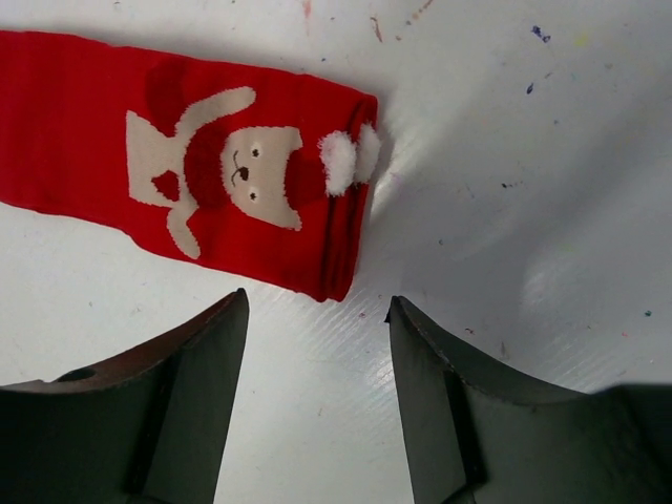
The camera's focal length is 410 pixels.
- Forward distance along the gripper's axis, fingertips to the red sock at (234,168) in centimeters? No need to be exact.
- ~4 centimeters
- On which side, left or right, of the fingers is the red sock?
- left
